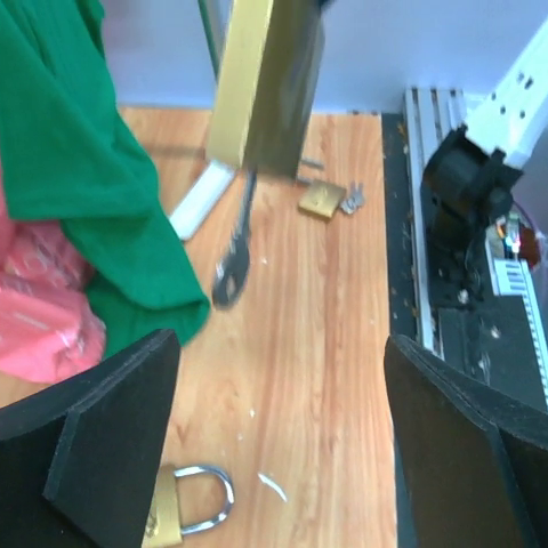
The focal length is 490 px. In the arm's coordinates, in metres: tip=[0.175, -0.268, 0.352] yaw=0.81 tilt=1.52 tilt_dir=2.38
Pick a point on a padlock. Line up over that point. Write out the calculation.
Padlock: pixel (250, 80)
Where the gripper would land: (301, 539)
Offset right in the picture ≈ 0.001 m
Offset up in the picture ≈ 0.015 m
Picture right, in the arm's axes = (cos(yaw), sin(yaw)) = (cos(0.81), sin(0.81)) = (0.689, 0.724)
Picture up, in the arm's axes = (-sin(yaw), cos(yaw)) = (-0.724, 0.689)
Move = offset right × picture right + offset up × picture up = 0.001 × (0.689, 0.724) + 0.015 × (-0.724, 0.689) = (-0.010, 0.011) m
Goal = tip + move = (0.175, -0.268) + (-0.010, 0.011) = (0.165, -0.257) m
Distance to move = √((-0.010)² + 0.011²) = 0.015 m
Lined up already (within 0.02 m)? 0.015 < 0.02, so yes
